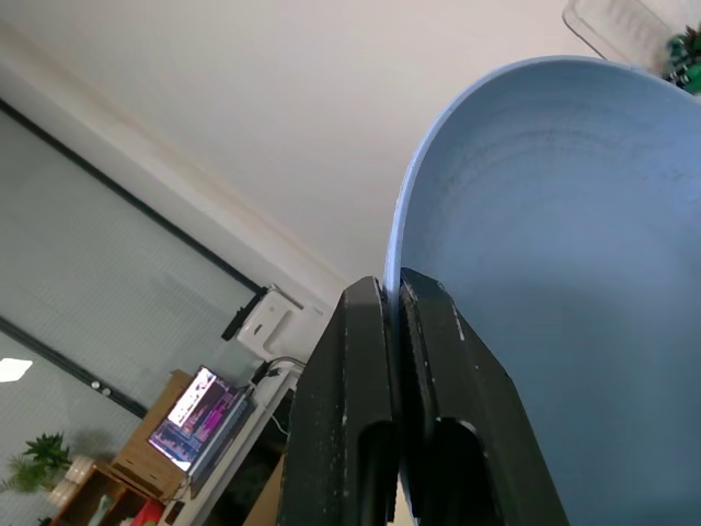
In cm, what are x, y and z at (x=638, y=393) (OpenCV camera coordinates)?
(8.8, 3.9, 12.9)

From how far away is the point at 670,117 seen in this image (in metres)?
0.151

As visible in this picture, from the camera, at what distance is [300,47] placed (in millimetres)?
871

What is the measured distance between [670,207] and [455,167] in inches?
3.81

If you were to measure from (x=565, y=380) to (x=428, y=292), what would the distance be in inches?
2.80

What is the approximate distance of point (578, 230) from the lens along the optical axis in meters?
0.149

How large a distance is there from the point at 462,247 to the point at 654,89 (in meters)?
0.093

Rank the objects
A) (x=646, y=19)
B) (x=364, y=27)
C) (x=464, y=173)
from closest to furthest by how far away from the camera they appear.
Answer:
(x=464, y=173) → (x=646, y=19) → (x=364, y=27)

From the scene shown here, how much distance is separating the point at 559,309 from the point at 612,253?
0.037 metres

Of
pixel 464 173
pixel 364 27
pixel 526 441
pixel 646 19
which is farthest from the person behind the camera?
pixel 364 27

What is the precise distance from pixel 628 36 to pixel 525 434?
26.15 inches

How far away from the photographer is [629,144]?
6.13 inches

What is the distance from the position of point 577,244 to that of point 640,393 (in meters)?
0.050

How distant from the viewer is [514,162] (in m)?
0.141

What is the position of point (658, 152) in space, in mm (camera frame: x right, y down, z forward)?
(115, -41, 157)

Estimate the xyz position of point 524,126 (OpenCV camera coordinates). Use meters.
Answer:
(0.058, -0.045, 0.141)

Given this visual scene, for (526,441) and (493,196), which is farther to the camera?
(493,196)

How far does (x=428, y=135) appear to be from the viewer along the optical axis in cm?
10.4

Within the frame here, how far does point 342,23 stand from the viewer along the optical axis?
79.5 centimetres

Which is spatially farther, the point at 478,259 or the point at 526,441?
the point at 478,259

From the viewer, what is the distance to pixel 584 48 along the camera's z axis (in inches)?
23.82

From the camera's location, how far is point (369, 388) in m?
0.064
